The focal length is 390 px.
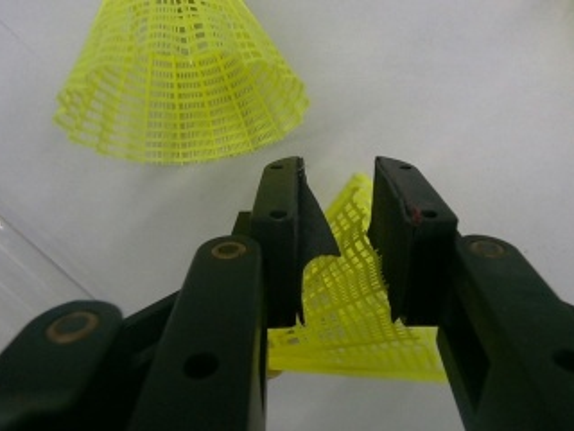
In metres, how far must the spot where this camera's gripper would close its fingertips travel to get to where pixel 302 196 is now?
0.010

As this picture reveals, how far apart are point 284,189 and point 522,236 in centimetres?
10.2

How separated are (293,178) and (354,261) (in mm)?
33

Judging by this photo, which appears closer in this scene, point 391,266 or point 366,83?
point 391,266

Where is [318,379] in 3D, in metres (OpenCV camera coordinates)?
(0.012, 0.063, 0.150)

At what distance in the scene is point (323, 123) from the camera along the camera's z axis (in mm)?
139

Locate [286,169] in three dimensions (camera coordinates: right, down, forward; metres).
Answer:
(0.000, -0.012, 0.106)

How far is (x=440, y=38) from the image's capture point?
134 millimetres

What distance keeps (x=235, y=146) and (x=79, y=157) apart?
0.181 feet

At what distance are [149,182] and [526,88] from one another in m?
0.141

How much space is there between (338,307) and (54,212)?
107 mm

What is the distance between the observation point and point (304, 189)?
117 millimetres

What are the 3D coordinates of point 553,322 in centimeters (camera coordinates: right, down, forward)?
(4.1, 1.7, 5.7)

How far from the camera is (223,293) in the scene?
68 mm

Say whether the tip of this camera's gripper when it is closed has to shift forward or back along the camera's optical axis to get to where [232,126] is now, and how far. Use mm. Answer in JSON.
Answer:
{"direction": "forward", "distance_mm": 32}

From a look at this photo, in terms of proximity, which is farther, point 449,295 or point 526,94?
point 526,94

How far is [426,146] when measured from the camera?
0.139 meters

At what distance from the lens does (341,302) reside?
4.54 inches

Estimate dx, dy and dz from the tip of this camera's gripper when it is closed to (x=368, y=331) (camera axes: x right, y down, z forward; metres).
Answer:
(0.011, 0.039, 0.008)

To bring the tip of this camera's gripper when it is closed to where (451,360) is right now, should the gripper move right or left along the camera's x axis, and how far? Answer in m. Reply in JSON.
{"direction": "right", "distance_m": 0.020}

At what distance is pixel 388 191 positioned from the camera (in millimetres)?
95

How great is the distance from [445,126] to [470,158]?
0.050 ft

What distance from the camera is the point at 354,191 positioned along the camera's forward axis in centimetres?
13.9

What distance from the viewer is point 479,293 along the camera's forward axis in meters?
0.065

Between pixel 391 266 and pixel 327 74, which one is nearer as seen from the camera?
pixel 391 266
